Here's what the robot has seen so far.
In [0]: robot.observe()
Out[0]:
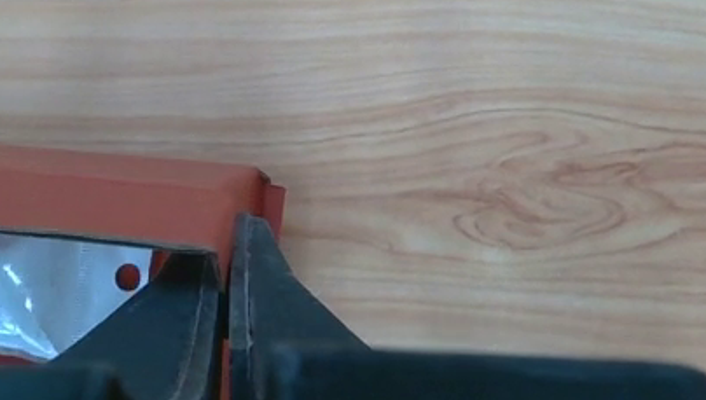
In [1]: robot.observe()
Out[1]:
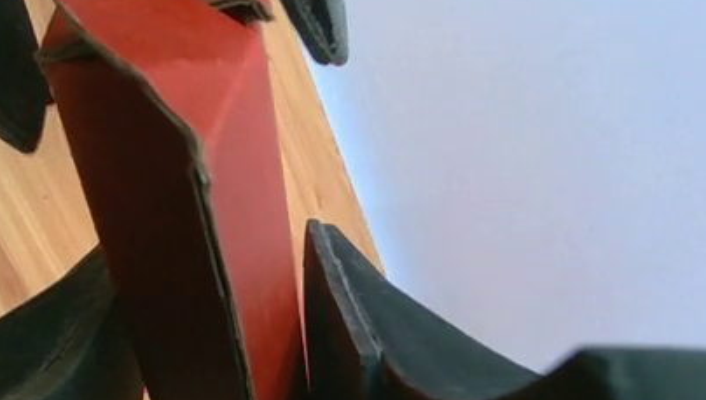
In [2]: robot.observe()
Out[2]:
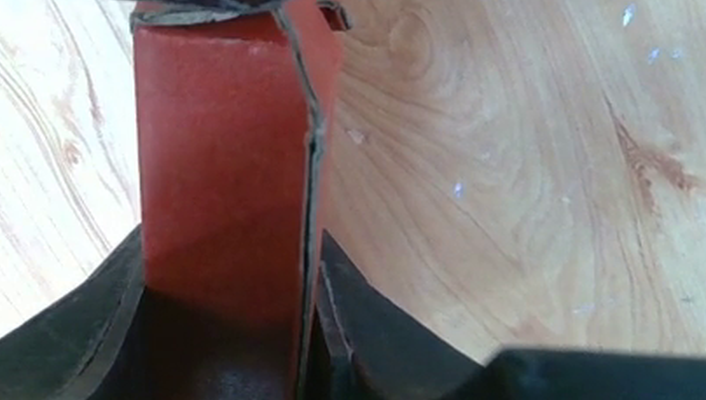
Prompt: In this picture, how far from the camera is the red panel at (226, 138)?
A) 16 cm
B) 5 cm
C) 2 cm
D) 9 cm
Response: D

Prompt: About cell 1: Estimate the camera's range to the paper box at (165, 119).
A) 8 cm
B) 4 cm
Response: A

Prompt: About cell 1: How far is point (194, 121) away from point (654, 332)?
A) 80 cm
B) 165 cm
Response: A

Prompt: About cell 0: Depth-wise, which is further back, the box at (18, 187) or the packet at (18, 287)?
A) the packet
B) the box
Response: A

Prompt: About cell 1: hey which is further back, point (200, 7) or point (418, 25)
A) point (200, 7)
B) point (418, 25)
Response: B

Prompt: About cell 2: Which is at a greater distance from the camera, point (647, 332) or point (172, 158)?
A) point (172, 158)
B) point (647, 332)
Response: B

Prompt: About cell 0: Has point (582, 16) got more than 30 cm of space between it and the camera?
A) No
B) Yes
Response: A

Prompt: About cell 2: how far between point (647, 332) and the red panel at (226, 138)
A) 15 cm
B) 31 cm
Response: A

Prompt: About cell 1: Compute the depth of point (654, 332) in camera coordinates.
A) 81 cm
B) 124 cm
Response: A

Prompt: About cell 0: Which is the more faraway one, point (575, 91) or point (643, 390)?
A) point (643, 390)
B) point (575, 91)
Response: B

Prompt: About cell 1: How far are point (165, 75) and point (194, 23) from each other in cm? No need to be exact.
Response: 1 cm.

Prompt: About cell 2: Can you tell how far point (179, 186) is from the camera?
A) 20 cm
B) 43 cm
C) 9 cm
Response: C

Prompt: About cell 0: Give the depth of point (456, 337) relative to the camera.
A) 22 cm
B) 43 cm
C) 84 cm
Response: A

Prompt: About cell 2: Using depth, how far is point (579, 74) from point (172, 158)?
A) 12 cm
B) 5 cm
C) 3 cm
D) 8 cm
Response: A

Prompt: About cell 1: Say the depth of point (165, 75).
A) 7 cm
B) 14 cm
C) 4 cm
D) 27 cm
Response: A

